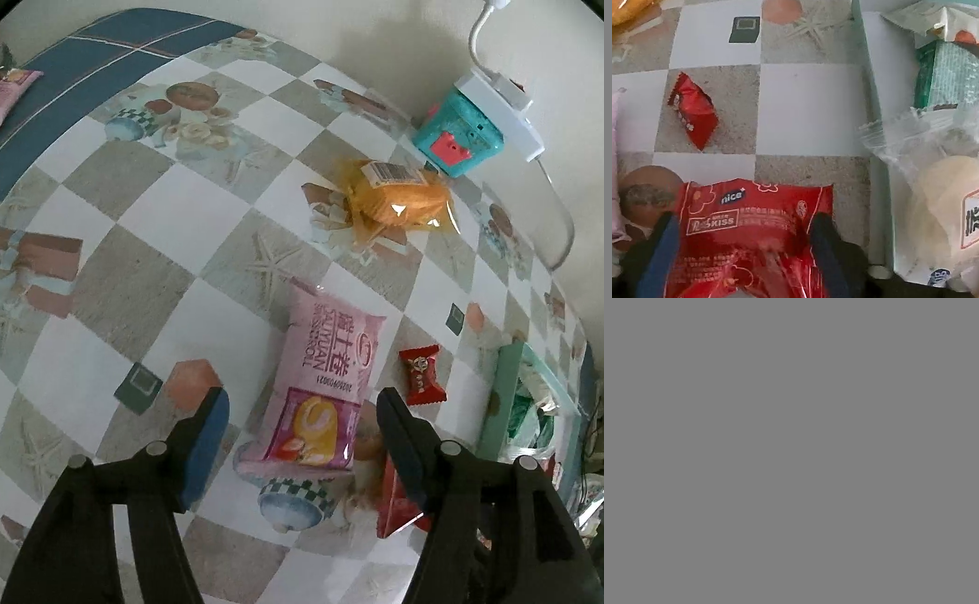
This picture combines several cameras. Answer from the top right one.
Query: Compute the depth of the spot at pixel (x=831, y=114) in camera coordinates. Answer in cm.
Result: 16.7cm
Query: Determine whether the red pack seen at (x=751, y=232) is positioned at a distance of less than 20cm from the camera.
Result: yes
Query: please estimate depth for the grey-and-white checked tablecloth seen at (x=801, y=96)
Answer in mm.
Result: 170mm
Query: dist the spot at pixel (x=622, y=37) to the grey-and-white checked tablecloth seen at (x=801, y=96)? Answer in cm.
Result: 15.8cm
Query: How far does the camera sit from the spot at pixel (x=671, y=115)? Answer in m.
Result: 0.168m
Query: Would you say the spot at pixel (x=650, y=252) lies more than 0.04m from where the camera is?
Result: yes
